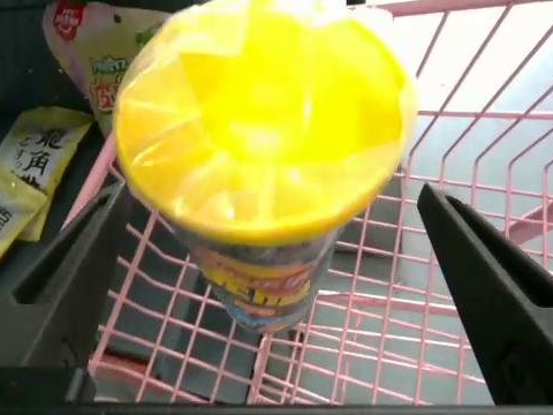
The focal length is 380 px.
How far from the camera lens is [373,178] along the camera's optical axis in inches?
3.11

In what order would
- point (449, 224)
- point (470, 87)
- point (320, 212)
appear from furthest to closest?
point (470, 87) > point (449, 224) > point (320, 212)

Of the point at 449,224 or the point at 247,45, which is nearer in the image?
the point at 247,45

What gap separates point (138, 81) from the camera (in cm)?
8.5

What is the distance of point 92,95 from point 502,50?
1.21 meters

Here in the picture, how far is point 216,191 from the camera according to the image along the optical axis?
7.6 cm

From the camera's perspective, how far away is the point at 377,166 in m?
0.08

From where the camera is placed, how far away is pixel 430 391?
78.7 cm

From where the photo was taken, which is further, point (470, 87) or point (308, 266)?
point (470, 87)

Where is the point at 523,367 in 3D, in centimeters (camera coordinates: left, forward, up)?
(-4.9, 8.1, -3.2)

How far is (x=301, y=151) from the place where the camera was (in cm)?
7.9

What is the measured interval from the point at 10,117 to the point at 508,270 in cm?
65.9

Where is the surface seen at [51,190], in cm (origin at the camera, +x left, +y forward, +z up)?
(28.3, 45.0, 2.1)

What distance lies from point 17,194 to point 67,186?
0.196 feet

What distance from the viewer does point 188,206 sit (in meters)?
0.07

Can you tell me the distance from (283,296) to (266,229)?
69 mm

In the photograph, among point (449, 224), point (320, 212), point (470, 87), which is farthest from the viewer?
point (470, 87)

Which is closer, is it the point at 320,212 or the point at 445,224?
the point at 320,212

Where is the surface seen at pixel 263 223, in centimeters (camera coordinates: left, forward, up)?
(0.3, 7.4, -0.3)

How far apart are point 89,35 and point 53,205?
238mm

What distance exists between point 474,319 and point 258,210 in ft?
0.21

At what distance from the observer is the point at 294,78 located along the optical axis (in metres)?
0.08

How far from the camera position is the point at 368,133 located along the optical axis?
8.2 cm
